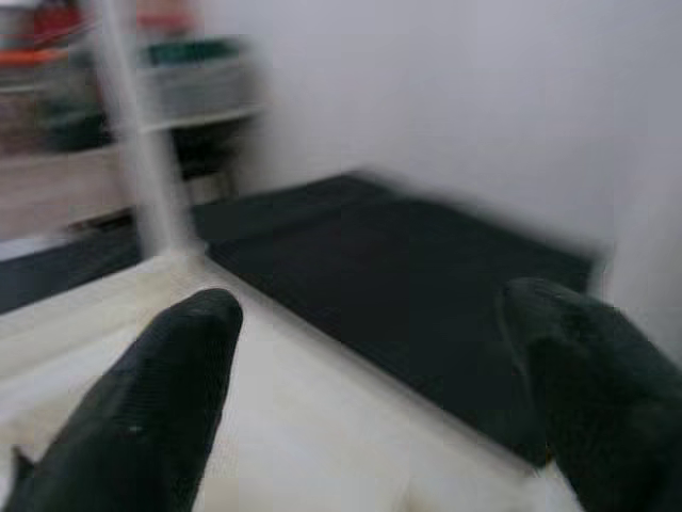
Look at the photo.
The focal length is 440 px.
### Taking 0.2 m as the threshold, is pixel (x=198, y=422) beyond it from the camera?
Nope

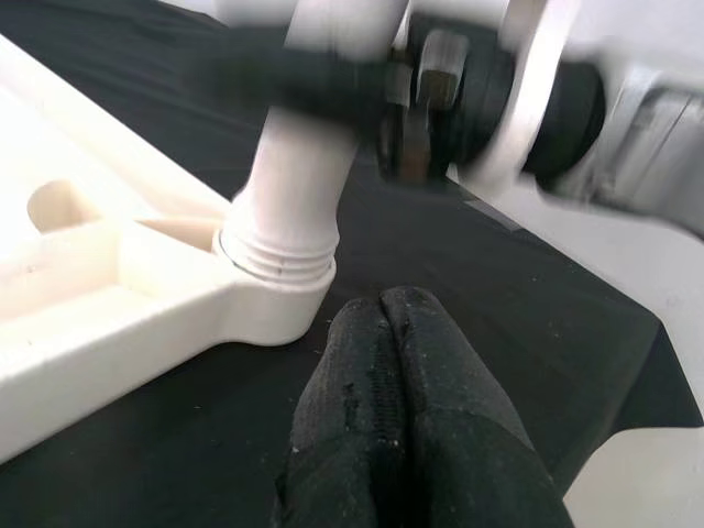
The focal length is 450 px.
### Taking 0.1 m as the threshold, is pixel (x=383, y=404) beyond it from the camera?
Nope

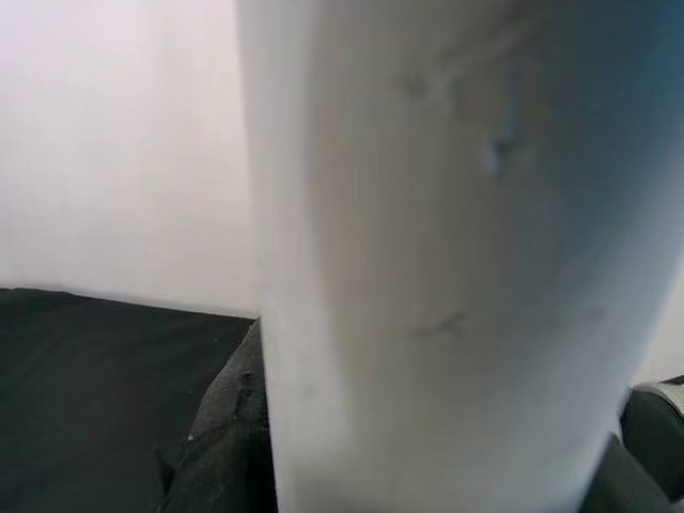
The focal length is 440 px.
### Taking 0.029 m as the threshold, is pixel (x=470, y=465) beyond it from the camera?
Yep

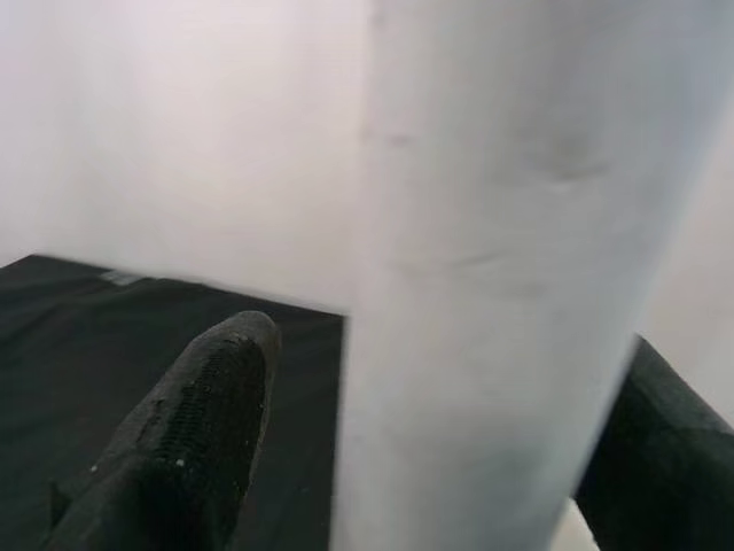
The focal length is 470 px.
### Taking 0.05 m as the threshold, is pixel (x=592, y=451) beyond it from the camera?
Yep

